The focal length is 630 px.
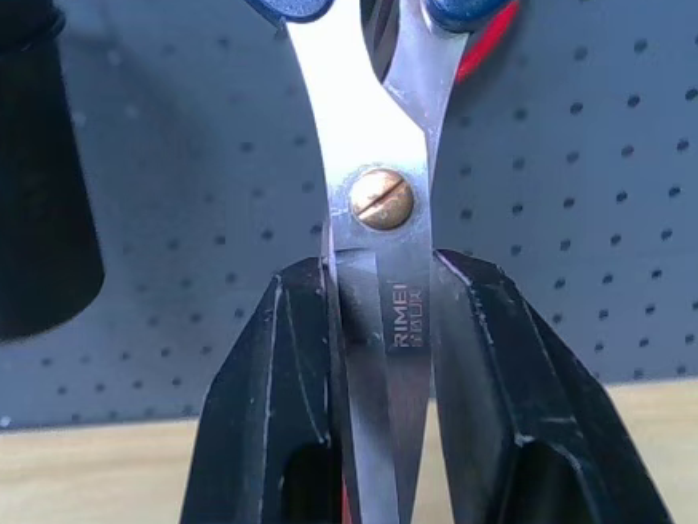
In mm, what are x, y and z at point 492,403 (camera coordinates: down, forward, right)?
(15, 70, 16)

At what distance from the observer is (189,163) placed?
10.97 inches

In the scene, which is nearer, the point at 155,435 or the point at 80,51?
the point at 80,51

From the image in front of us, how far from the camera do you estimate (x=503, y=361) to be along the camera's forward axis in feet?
0.241

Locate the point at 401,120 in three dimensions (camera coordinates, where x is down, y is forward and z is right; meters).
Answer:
(-0.022, 0.096, 0.008)

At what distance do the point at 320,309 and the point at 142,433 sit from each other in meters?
0.334

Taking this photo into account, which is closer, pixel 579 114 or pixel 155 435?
pixel 579 114

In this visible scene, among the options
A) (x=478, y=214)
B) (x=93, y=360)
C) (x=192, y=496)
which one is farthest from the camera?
(x=93, y=360)

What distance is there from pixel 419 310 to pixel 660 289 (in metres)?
0.265

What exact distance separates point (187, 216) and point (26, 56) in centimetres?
12.6

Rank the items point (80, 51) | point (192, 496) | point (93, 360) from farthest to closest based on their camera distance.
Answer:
point (93, 360)
point (80, 51)
point (192, 496)

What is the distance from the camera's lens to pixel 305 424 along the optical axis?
0.065 meters

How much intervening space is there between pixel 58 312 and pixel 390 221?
0.173 meters

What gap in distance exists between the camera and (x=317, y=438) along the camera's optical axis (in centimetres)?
6.4

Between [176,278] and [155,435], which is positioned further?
[155,435]

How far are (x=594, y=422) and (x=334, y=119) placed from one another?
0.055 m

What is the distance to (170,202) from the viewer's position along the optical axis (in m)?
0.291

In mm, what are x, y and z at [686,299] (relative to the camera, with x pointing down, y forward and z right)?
(19, 326, 171)

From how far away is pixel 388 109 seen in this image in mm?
95

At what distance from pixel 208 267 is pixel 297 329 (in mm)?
246

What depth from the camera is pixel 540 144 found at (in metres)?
0.274

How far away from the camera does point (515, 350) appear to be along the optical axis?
0.248 ft

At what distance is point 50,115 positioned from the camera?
0.640 ft
